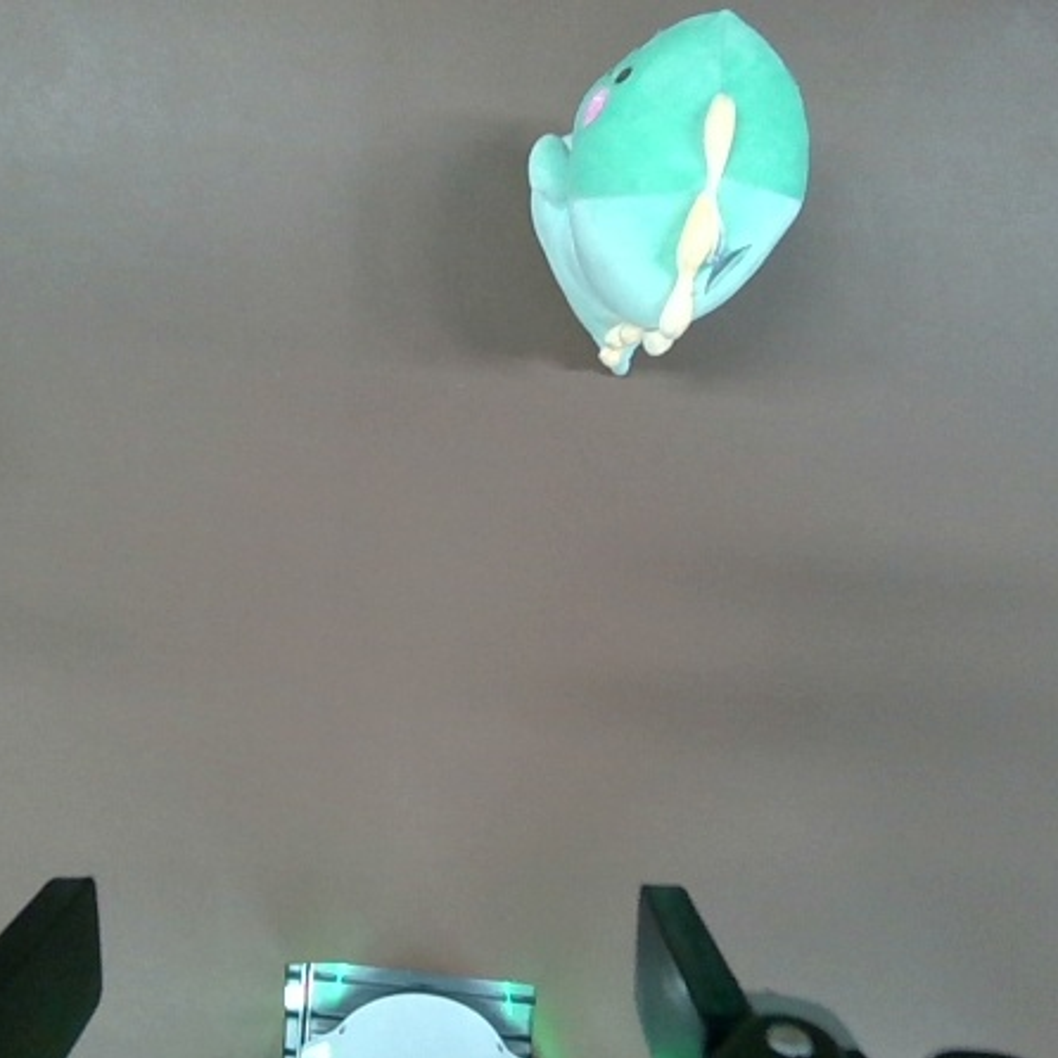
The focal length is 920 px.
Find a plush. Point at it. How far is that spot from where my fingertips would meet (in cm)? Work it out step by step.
Where the fingertips would meet: pixel (377, 907), depth ≈ 16.4 cm
Plush: pixel (672, 188), depth ≈ 37.3 cm
Ahead = object depth - fingertip depth = 37.3 - 16.4 = 20.9 cm
Right of the fingertips ≈ 10.7 cm
Down from the fingertips ≈ -21.7 cm
Total distance = √(ahead² + right² + down²) = √(20.9² + 10.7² + (-21.7)²) = 32.0 cm
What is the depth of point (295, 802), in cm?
67.2
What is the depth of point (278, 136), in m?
0.540
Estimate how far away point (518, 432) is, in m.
0.586
